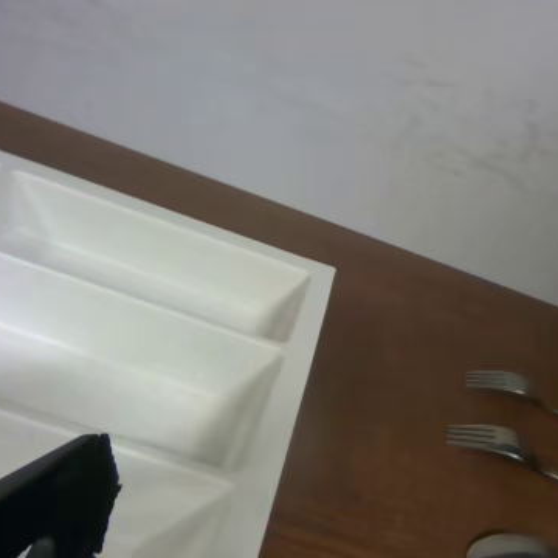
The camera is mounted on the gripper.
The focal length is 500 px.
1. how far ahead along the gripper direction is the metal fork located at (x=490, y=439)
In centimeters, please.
around 22.1 cm
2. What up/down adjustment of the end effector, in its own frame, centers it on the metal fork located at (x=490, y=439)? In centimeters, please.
down 19.6 cm
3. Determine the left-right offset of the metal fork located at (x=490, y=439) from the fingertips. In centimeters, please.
right 10.4 cm
